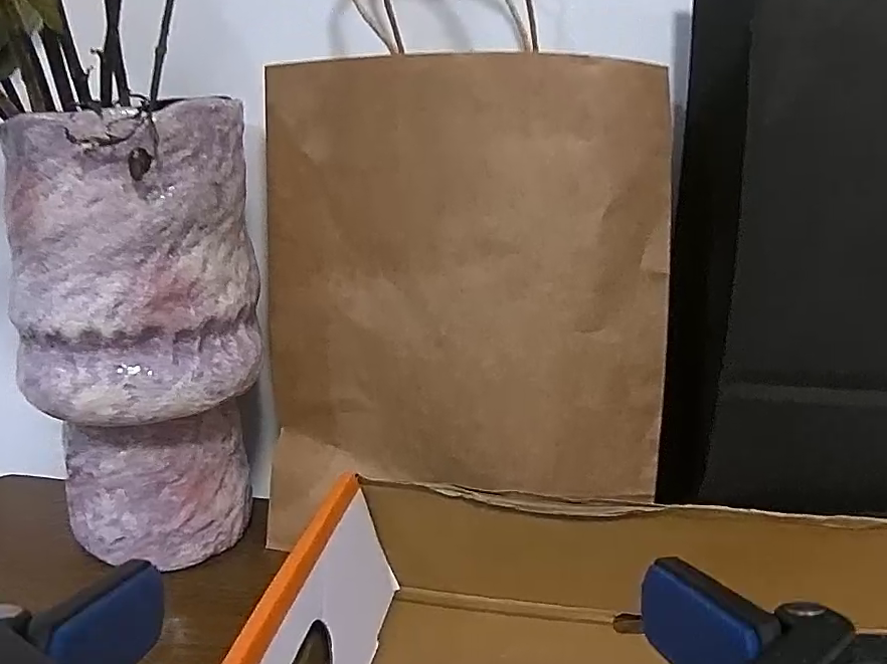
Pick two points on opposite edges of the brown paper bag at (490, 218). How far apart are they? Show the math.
Real size ≈ 20.6 cm
Edges: (268, 220), (669, 217)
Apparent size = √((669 - 268)² + (220 - 217)²) = 401 px
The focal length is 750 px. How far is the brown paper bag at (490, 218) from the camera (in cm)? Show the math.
Depth = focal length × real size / apparent size = 750 × 20.6 / 401 = 38.5 cm
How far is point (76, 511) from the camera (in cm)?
38.8
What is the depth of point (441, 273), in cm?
36.4
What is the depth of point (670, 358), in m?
0.38
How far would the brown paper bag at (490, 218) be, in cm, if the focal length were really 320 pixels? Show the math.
Depth = focal length × real size / apparent size = 320 × 20.6 / 401 = 16.4 cm
